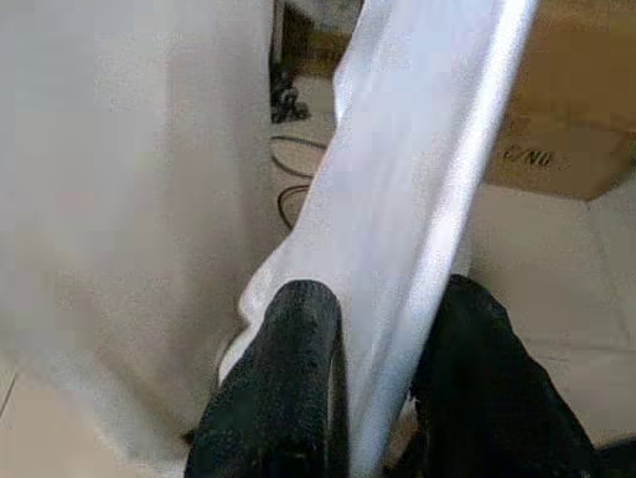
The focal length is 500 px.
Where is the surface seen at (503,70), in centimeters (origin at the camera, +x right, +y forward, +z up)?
(3.0, 7.9, 2.7)

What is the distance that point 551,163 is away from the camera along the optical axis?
1.021m

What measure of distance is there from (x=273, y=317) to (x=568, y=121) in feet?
3.287

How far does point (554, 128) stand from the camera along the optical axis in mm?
941

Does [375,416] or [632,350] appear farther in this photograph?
[632,350]

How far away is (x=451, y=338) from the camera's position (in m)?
0.071

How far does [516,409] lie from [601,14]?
969mm

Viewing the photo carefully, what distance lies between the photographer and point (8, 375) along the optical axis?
0.791 metres

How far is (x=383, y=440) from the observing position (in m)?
0.073

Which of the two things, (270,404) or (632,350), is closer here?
(270,404)

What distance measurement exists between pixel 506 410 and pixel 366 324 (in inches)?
1.08

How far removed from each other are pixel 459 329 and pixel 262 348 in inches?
1.13

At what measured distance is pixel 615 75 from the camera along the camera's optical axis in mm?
847

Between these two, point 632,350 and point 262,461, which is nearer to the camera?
point 262,461

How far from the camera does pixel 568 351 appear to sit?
897 mm

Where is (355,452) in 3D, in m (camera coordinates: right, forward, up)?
(0.006, 0.072, -0.031)

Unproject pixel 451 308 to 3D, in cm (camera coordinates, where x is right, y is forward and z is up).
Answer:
(2.0, 7.4, -1.0)

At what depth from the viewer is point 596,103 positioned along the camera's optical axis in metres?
0.885

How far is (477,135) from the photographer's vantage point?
0.077m

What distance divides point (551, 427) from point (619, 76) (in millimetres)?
980

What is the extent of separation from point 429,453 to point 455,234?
32 mm
